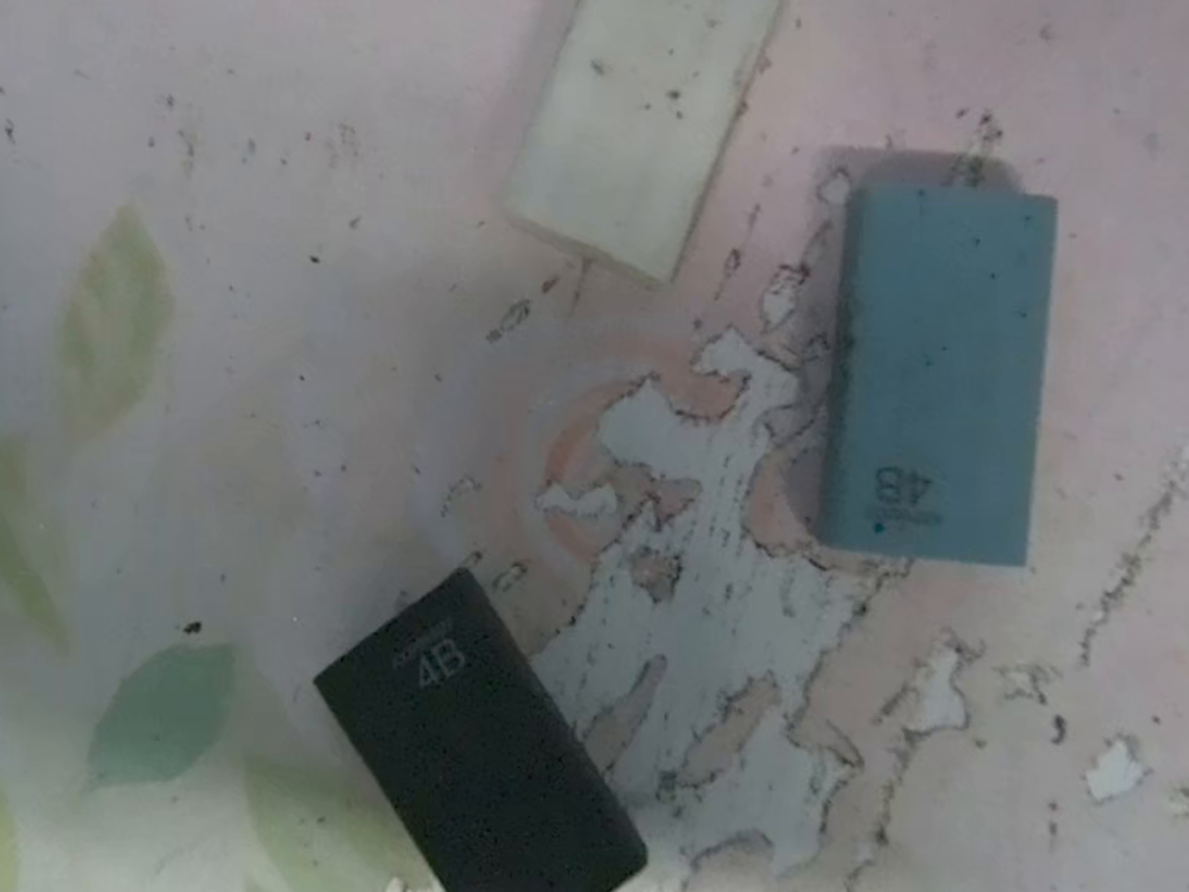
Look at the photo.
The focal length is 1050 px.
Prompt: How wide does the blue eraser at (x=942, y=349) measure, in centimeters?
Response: 2.5 centimeters

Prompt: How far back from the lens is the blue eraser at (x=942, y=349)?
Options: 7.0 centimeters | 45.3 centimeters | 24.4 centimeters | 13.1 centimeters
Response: 13.1 centimeters

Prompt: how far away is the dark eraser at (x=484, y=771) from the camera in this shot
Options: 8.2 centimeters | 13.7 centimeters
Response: 13.7 centimeters

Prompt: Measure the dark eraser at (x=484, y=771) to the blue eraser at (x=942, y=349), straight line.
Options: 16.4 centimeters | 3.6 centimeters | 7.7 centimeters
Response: 7.7 centimeters

